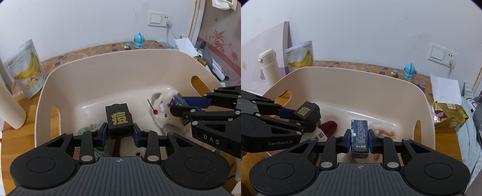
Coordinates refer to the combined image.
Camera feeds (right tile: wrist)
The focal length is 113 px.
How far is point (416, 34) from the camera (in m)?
0.388
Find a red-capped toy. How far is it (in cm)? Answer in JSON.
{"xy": [329, 127], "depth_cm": 23.4}
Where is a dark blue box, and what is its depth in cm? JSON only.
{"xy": [359, 135], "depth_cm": 12.3}
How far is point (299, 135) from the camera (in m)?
0.119
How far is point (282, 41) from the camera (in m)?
0.457
